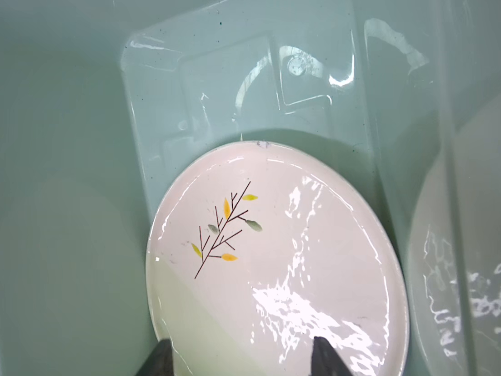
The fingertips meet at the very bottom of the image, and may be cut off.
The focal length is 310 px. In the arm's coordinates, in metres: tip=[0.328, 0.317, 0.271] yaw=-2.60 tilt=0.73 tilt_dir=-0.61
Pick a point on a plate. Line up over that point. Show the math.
Plate: pixel (274, 267)
Going straight down, the gripper lands at: (304, 296)
Error right in the picture ≈ -0.023 m
Error up in the picture ≈ 0.018 m
Picture right, in the arm's axes = (cos(yaw), sin(yaw)) = (cos(-2.60), sin(-2.60)) = (-0.857, -0.516)
Picture up, in the arm's axes = (-sin(yaw), cos(yaw)) = (0.516, -0.857)
Move = error right × picture right + error up × picture up = -0.023 × (-0.857, -0.516) + 0.018 × (0.516, -0.857) = (0.029, -0.004) m
Target = tip + move = (0.328, 0.317) + (0.029, -0.004) = (0.357, 0.313) m
Length of the move = √(0.029² + (-0.004)²) = 0.029 m
Lined up before moving (within 0.02 m)? 0.029 ≥ 0.02, so no
